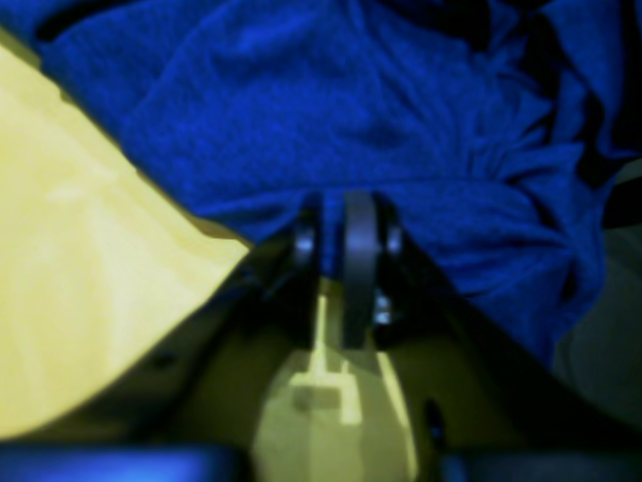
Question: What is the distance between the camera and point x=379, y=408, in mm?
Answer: 138 millimeters.

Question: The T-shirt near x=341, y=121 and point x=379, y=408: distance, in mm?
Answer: 111 millimeters.

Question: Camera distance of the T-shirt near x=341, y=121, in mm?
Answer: 139 millimeters.

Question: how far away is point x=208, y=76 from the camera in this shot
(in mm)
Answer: 132 millimeters.

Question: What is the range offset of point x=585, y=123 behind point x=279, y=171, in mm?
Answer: 23 millimeters.

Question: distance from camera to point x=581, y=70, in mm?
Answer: 149 millimeters.

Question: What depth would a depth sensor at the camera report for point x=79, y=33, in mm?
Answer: 126 millimeters.

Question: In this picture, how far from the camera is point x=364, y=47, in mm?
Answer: 140 millimeters.

